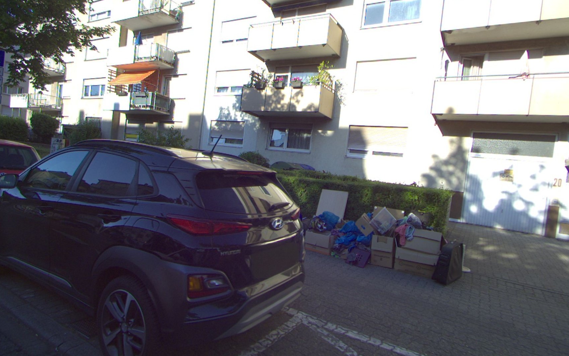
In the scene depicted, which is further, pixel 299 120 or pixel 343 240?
pixel 299 120

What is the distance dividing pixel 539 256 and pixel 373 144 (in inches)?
292

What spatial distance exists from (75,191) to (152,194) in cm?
94

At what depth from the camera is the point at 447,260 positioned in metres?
4.79

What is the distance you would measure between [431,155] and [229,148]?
33.3 ft

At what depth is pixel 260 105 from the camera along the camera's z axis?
15.0 metres

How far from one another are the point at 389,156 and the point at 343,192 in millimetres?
7990

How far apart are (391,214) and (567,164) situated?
861cm

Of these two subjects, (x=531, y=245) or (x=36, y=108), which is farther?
(x=36, y=108)

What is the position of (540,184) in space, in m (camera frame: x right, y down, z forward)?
(8.57, 0.22, 11.08)

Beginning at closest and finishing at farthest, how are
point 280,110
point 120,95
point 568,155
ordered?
point 568,155 < point 280,110 < point 120,95

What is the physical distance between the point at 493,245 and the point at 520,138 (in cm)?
525

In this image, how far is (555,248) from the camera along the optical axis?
29.0ft

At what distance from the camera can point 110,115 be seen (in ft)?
74.5

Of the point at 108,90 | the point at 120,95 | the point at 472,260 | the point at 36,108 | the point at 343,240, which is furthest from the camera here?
the point at 36,108

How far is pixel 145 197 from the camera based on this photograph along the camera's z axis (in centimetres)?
234

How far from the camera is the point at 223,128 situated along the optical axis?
18.2 meters

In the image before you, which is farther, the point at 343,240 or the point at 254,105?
the point at 254,105

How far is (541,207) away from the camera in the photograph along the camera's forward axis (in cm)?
1104

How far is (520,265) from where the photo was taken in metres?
6.51

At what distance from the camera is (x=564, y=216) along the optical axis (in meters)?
10.8

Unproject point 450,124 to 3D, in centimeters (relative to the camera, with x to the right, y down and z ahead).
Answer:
(625, -195, 1244)

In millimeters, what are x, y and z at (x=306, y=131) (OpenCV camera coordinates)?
(1054, -2152, 15902)
